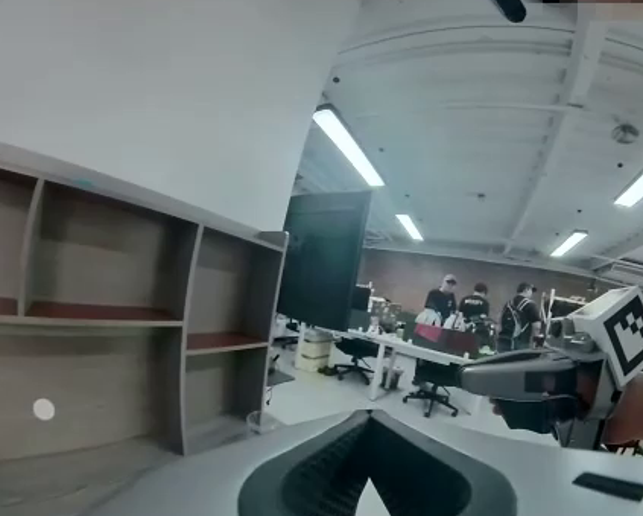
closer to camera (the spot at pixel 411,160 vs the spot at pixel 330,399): the spot at pixel 330,399
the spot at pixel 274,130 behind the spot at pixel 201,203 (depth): 0.17 meters
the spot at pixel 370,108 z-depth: 2.03 meters
